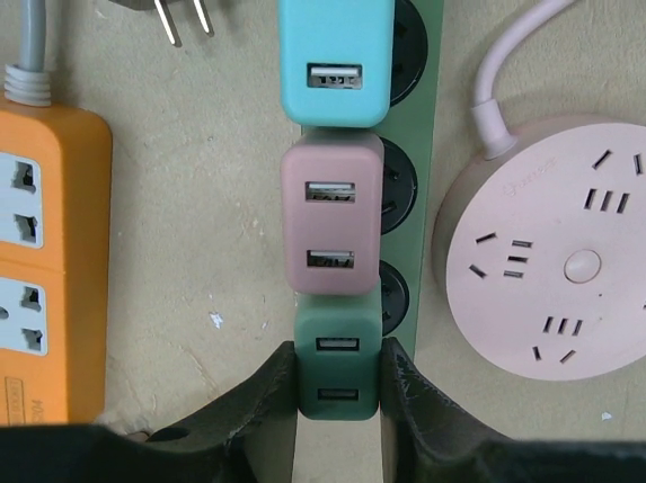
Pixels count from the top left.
Query: Treating the image as a 2D array with row 0 at the bottom, is the seated green adapter in a lower-numbered row than the orange power strip?
Result: Yes
Query: Seen from the camera, would moving leftward make the gripper's sideways miss of the orange power strip worse?
Result: No
Query: Cropping steadily from the right border, which object starts losing pixels first: the orange power strip or the seated green adapter?
Result: The seated green adapter
